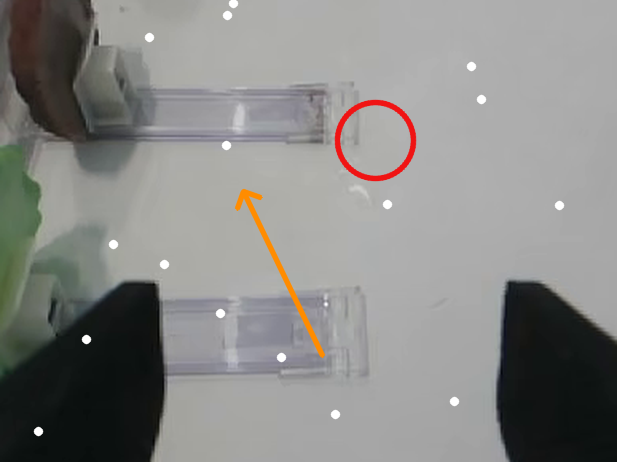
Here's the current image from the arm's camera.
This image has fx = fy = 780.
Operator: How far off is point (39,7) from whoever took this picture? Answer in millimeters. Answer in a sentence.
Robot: By my estimate, point (39,7) is 330 millimeters from the camera.
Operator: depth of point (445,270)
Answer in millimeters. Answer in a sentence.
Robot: The estimated depth of point (445,270) from the camera is 362 millimeters.
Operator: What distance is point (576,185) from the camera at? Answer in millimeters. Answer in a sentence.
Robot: In camera coordinates, point (576,185) has a depth of 386 millimeters.
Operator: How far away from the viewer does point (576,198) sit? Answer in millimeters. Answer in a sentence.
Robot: From the viewpoint of this photo, point (576,198) is 382 millimeters away.
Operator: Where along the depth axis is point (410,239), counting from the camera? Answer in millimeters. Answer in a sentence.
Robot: The z-distance from the camera to point (410,239) is 371 millimeters.
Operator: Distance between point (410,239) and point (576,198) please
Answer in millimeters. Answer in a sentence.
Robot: The distance of point (410,239) from point (576,198) is about 87 millimeters.
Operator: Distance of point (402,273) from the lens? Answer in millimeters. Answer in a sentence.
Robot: From where the picture was taken, point (402,273) is about 361 millimeters away.
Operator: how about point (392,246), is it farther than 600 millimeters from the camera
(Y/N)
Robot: N
